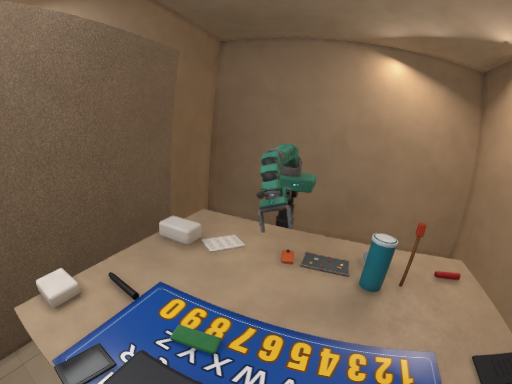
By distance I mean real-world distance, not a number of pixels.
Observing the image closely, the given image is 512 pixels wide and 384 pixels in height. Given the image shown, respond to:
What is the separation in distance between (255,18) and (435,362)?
3010 mm

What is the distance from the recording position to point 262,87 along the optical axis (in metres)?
2.900

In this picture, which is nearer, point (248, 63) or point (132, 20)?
point (132, 20)

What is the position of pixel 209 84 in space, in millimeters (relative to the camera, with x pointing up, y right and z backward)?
(1471, -636, -2976)

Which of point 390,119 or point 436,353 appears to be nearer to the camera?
point 436,353

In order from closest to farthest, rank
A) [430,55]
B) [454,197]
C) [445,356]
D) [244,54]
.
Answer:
[445,356]
[430,55]
[454,197]
[244,54]

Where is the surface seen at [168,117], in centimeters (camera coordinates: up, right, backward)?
(64.9, -76.2, -190.1)

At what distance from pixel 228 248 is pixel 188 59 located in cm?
239.0

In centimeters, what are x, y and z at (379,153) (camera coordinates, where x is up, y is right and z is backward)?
(46.4, 148.8, -256.8)

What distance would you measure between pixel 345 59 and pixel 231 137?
184.1 cm

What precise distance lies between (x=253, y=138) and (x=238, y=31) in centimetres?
146.2

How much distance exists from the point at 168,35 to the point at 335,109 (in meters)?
2.101

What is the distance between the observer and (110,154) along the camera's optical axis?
1411 mm

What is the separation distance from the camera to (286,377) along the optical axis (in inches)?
17.43

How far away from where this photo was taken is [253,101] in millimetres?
2985

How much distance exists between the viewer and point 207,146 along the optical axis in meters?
3.276

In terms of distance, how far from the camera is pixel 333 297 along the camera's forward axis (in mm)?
771

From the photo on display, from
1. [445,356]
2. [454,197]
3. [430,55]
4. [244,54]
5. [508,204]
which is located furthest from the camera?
[244,54]

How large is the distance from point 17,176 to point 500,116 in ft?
13.479

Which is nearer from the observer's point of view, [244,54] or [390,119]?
[390,119]

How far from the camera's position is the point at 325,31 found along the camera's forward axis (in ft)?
7.360

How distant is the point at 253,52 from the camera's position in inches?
111.20

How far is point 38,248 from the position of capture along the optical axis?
0.946 meters
